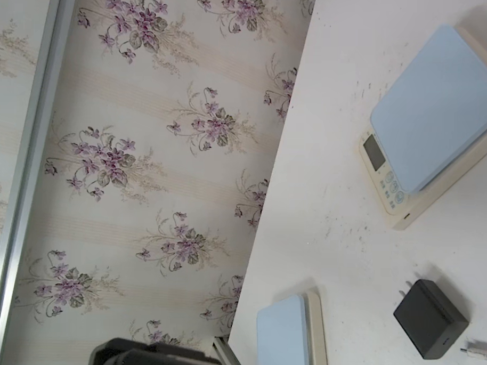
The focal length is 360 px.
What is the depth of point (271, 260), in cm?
64.0
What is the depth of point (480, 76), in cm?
32.1
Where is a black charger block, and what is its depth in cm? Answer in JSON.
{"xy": [427, 315], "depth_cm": 32.9}
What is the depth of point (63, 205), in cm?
60.2
